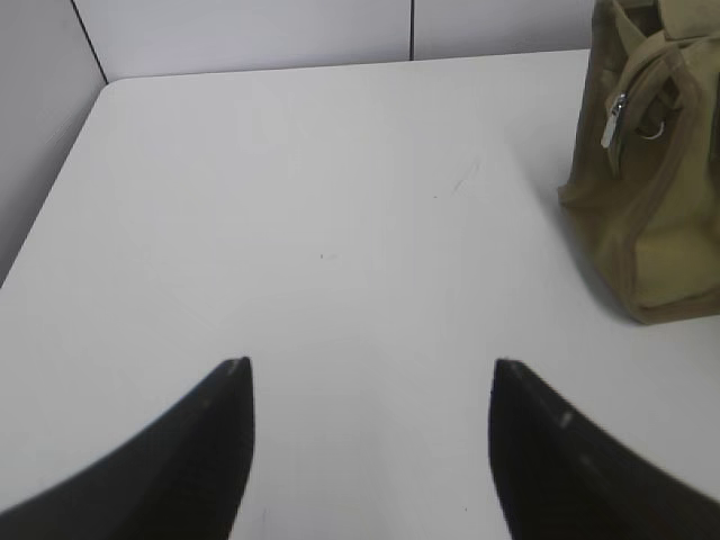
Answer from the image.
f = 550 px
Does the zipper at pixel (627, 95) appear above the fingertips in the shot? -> Yes.
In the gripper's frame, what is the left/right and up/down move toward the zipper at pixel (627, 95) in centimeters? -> Right by 17.0 cm; up by 3.7 cm.
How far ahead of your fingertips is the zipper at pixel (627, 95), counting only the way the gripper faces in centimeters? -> 27.7 cm.
